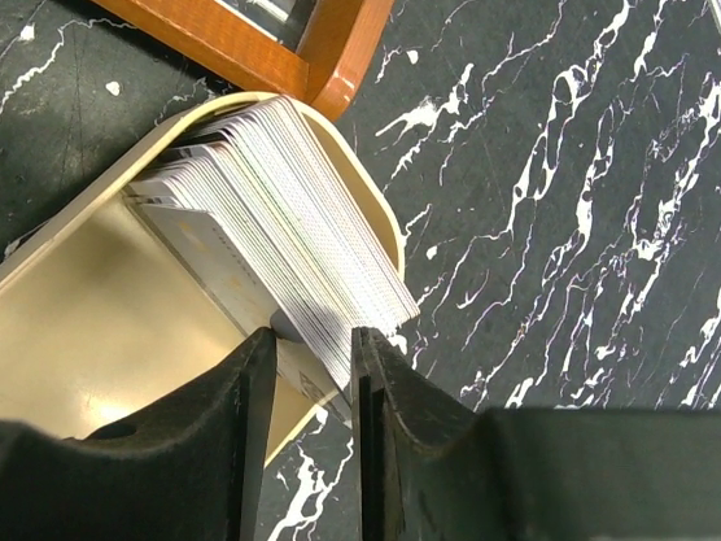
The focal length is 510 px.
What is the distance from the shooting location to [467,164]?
0.840 ft

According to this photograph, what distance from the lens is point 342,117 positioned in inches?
8.38

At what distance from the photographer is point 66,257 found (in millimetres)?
162

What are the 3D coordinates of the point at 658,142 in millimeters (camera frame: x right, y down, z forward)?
(198, -85, 345)

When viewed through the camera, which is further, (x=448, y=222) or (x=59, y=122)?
(x=448, y=222)

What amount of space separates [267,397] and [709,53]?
39.8 cm

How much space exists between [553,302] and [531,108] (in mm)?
117

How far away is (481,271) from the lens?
27.6 cm

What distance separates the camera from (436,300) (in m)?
0.262

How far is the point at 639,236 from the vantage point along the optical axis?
356mm

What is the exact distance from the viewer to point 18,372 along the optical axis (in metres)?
0.160

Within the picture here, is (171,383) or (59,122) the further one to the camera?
(171,383)

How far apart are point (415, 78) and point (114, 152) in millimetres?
132

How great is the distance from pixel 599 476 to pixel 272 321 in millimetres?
132

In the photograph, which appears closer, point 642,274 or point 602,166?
point 602,166

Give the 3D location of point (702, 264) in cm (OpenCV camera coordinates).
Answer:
(27.3, -0.5, 41.4)

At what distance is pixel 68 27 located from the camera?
0.154 m
